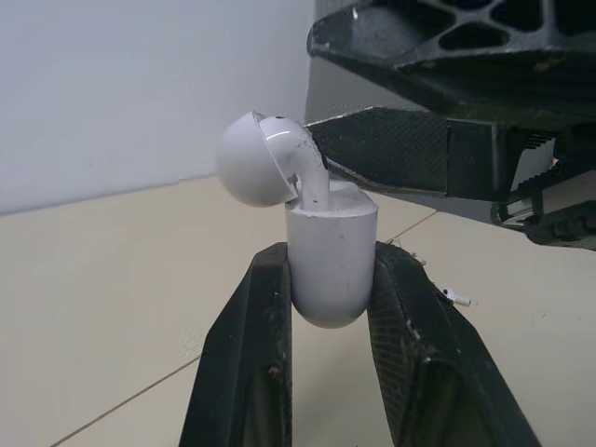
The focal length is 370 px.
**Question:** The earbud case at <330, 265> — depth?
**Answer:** Roughly 3.0 inches.

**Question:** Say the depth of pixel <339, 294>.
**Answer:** Around 3.1 inches.

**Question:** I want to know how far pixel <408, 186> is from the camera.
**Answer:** Roughly 4.0 inches from the viewpoint.

